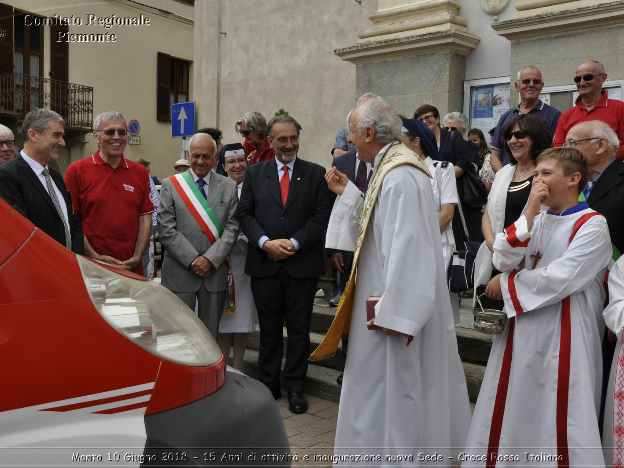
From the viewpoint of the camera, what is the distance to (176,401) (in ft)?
6.91

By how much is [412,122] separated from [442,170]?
0.51 m

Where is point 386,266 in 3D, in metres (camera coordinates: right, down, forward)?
(0.41, 0.18, 3.57)

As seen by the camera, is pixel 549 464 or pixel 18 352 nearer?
pixel 18 352

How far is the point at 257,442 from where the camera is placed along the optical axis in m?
2.33

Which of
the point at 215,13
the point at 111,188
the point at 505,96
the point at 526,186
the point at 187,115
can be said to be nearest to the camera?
the point at 526,186

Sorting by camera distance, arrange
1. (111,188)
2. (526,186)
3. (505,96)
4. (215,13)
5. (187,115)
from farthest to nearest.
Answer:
(215,13) → (187,115) → (505,96) → (111,188) → (526,186)

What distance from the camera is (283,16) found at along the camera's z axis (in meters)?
12.8

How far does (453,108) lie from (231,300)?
457 cm

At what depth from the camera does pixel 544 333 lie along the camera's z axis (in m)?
3.27

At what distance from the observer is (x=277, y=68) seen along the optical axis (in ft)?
42.8

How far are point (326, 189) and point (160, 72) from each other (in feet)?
71.5

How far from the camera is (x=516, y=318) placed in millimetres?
3383

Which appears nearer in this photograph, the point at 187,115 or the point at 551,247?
the point at 551,247

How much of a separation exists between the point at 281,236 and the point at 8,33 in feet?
65.2

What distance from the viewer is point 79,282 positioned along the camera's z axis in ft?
6.74

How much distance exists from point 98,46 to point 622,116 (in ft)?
73.1

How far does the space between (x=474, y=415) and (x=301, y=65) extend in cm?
1016

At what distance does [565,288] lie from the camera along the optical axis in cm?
316

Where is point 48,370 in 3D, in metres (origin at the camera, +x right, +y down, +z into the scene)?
(-0.75, 0.39, 1.88)

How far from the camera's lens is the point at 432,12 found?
27.8 ft

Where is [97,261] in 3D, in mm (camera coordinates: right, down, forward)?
(-817, 104, 2496)

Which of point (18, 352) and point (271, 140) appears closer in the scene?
point (18, 352)
